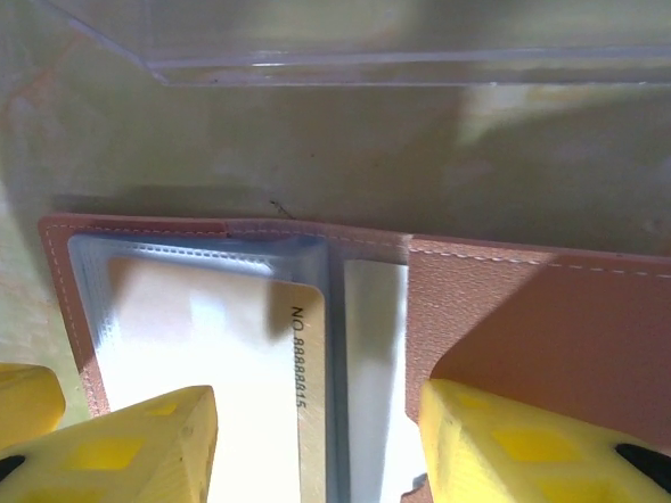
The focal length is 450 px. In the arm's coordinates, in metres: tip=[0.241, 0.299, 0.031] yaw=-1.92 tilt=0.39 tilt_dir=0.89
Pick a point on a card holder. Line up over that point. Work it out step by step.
Card holder: pixel (561, 331)
Where the gripper would land: (323, 394)
Gap right in the picture ≈ 0.044 m
Gap up in the picture ≈ 0.020 m
Picture right, in the arm's axes = (cos(yaw), sin(yaw)) = (cos(-1.92), sin(-1.92)) = (-0.342, -0.940)
Picture up, in the arm's axes = (-sin(yaw), cos(yaw)) = (0.940, -0.342)
Move = gap right * picture right + gap up * picture up = 0.044 * (-0.342, -0.940) + 0.020 * (0.940, -0.342) = (0.004, -0.048) m
Target = tip + move = (0.241, 0.299) + (0.004, -0.048) = (0.245, 0.251) m
Distance to move = sqrt(0.004^2 + (-0.048)^2) = 0.048 m
Lined up before moving (within 0.02 m)? 0.048 >= 0.02, so no
